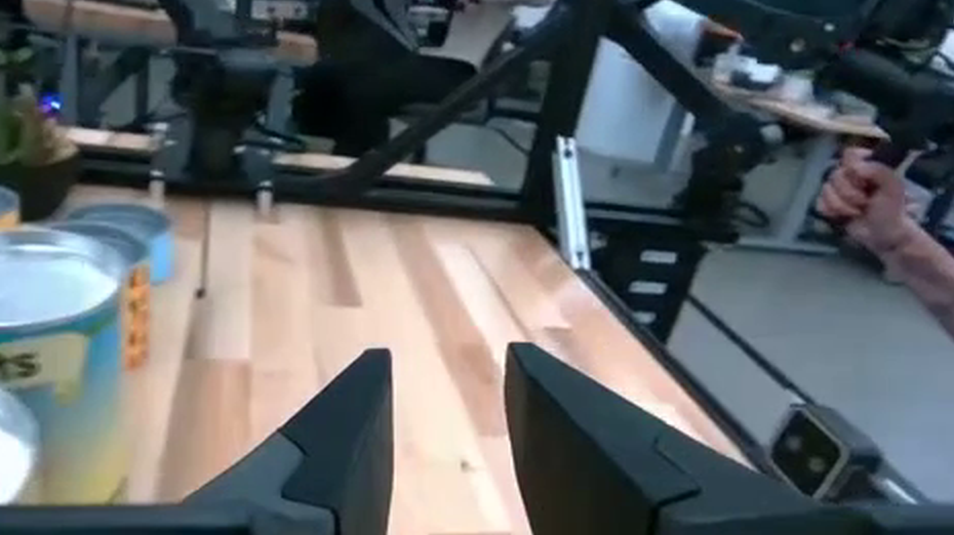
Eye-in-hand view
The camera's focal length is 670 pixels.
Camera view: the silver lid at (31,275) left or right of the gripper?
left
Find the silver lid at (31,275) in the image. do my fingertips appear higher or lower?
lower
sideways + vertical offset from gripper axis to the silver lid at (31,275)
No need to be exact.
left 128mm, then down 24mm
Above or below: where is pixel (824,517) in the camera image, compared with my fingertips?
below
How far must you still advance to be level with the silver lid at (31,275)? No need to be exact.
about 107mm
